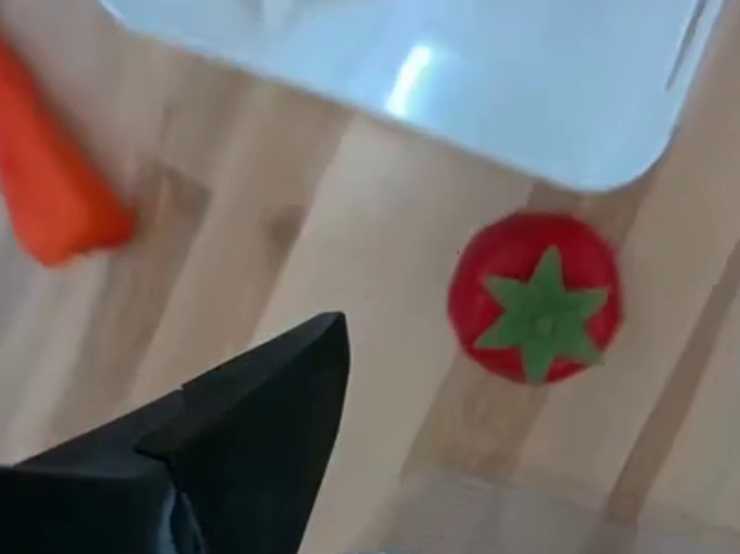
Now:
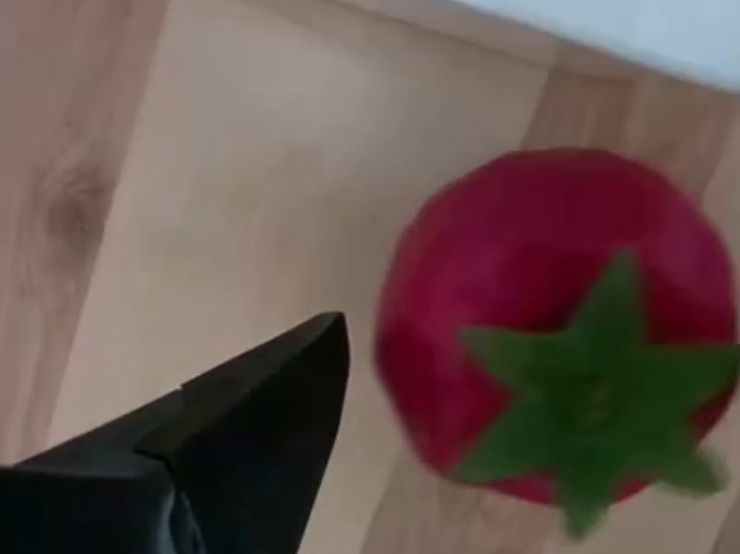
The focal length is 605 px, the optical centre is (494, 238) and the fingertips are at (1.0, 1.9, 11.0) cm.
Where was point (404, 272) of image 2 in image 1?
[464, 267]
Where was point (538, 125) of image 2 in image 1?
[532, 202]
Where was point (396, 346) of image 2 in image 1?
[458, 300]
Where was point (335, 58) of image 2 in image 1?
[424, 166]
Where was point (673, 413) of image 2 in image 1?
[578, 324]
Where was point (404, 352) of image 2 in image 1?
[461, 302]
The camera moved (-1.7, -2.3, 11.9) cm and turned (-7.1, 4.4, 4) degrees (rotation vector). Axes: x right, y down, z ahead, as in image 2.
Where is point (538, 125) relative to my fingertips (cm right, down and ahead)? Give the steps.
Same point in image 1: (532, 202)
Lens distortion: small
Corrected for the turn = (532, 202) rotated by (7.1, -4.4, -4) degrees = (480, 125)
Disparity in x = 480 - 538 = -58 px
Pixels from centre = 480 - 494 = -14 px
Depth = (focal length * move right - pixels from centre * move ahead) / disparity = (605 * (-1.7) - (-14) * 11.9) / (-58) = (-1028.5 - (-166.6)) / (-58) = -861.9 / (-58) = 14.9 cm
Right of the camera = (x - centre x) * depth / focal length = (538 - 494) * 14.9 / 605 = 1.1 cm
Down from the camera = (y - centre y) * depth / focal length = (125 - 238) * 14.9 / 605 = -2.8 cm
Offset = (right, down, depth) - fingertips = (1.1, -2.8, 14.9) - (1.0, 1.9, 11.0) = (0.1, -4.7, 3.9) cm
Between the fingers? no
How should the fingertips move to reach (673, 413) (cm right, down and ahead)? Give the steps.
Same point in image 1: (578, 324)
Lens distortion: small
Corrected for the turn = (578, 324) rotated by (7.1, -4.4, -4) degrees = (534, 244)
Disparity in y = 244 - 413 = -169 px
Pixels from centre = 244 - 238 = 6 px
Depth = (focal length * move down - pixels from centre * move ahead) / disparity = (605 * (-2.3) - 6 * 11.9) / (-169) = (-1391.5 - 71.4) / (-169) = -1462.9 / (-169) = 8.7 cm
Right of the camera = (x - centre x) * depth / focal length = (673 - 494) * 8.7 / 605 = 2.6 cm
Down from the camera = (y - centre y) * depth / focal length = (413 - 238) * 8.7 / 605 = 2.5 cm
Offset = (right, down, depth) - fingertips = (2.6, 2.5, 8.7) - (1.0, 1.9, 11.0) = (1.6, 0.6, -2.3) cm
Between the fingers? yes
